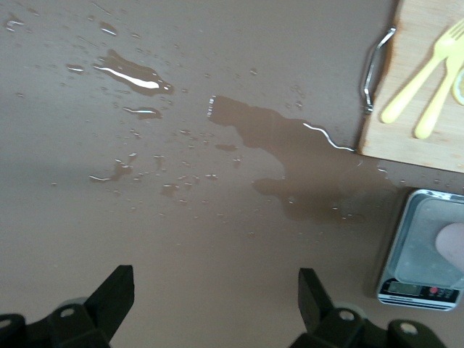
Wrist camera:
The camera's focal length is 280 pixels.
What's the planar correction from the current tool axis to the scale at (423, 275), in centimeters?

right: 30.7 centimetres / down: 11.7 centimetres

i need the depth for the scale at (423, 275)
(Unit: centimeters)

43.9 centimetres

